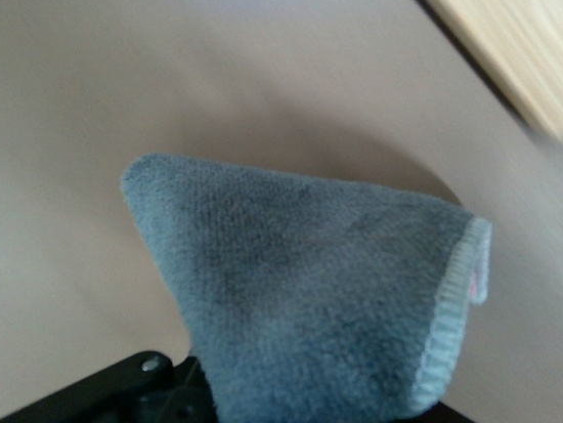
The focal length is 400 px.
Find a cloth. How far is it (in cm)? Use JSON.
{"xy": [323, 292], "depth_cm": 9.0}
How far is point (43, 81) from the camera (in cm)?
16.7
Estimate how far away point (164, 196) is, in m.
0.12
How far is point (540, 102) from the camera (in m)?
0.13
